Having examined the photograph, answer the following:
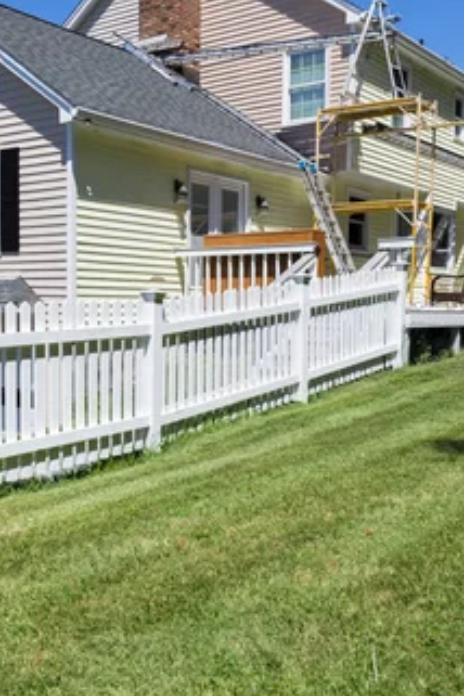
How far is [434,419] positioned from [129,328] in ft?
10.00

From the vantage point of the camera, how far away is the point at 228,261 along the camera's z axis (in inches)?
564

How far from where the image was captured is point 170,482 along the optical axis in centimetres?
605

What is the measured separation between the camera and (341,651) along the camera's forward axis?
3068 mm

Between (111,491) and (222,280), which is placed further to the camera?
(222,280)

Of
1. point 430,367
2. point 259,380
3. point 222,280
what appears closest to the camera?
point 259,380

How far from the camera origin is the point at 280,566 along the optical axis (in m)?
3.98

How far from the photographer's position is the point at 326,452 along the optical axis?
21.9 ft

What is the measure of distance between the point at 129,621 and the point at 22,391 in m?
3.53

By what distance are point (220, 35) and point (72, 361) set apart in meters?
14.7

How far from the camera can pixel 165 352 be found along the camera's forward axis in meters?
8.04

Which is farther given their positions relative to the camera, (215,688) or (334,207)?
(334,207)

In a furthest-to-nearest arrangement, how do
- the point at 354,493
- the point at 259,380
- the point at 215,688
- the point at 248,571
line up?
the point at 259,380
the point at 354,493
the point at 248,571
the point at 215,688

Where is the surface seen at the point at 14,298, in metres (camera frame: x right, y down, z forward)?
(-3.40, -0.78, 12.30)

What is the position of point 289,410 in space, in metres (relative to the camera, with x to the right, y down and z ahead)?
(0.65, 0.73, 9.37)

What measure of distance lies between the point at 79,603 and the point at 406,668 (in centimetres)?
148

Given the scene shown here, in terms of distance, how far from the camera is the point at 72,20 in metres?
21.4

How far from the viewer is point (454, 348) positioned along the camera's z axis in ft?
46.5

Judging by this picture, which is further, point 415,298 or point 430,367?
point 415,298

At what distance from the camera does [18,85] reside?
508 inches

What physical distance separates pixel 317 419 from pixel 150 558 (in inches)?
180

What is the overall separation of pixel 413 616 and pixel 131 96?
12.8m

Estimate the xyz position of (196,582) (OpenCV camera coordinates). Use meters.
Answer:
(-0.17, 1.13, 3.83)
